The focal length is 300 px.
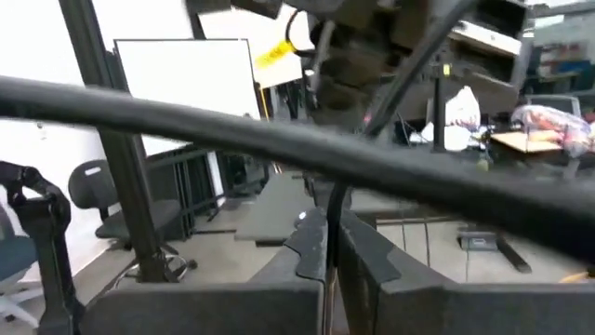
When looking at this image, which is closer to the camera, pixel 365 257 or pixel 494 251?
pixel 365 257

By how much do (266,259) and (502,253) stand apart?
178.3cm

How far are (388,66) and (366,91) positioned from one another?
5.1 cm

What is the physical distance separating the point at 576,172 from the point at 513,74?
3.361 meters

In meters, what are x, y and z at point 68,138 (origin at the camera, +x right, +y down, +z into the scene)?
(-1.872, -0.237, 2.364)

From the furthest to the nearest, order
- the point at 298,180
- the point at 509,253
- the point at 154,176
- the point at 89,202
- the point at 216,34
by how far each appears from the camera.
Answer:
the point at 216,34
the point at 154,176
the point at 509,253
the point at 89,202
the point at 298,180

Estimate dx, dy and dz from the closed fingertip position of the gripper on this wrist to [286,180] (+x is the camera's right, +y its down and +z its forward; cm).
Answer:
(-8.7, 3.6, 127.0)

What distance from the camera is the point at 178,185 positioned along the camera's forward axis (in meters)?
2.763

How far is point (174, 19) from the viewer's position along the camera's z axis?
116.60 inches

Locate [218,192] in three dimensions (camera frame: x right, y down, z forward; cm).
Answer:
(-93.4, 26.3, 327.9)

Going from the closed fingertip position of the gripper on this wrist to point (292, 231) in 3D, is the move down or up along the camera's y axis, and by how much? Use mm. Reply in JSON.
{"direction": "down", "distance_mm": 176}

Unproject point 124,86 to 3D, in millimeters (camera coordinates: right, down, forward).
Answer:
(-1385, -632, 2298)

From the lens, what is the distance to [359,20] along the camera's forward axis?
0.174 meters

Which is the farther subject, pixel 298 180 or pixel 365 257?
pixel 298 180

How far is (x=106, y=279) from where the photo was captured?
2.394m

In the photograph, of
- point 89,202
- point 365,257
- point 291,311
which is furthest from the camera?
point 89,202

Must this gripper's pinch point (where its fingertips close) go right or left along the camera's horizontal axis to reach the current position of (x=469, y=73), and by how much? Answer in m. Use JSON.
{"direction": "right", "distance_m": 0.089}

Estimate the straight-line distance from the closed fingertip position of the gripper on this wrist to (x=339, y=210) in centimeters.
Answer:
1.3

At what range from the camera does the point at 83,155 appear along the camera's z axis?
2.453m

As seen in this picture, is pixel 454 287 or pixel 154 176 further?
pixel 154 176

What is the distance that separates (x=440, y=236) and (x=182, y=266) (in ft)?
6.786

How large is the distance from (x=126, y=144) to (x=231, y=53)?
2812mm

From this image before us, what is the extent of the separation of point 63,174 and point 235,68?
1.765 metres

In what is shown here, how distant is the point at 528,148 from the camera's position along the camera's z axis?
1827mm

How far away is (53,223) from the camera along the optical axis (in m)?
0.831

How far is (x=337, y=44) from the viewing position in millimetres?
193

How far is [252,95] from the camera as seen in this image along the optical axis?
324.8 centimetres
